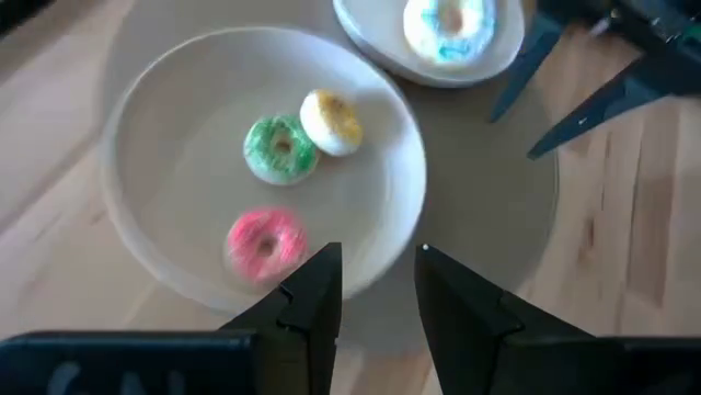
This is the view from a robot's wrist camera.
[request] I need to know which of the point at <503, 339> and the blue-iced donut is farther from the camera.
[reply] It's the blue-iced donut.
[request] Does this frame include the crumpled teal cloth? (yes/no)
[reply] no
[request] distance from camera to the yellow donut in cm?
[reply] 23.9 cm from the camera.
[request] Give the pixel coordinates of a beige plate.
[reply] <164, 131>
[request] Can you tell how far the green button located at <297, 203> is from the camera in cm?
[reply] This image doesn't seem to have a green button in it.
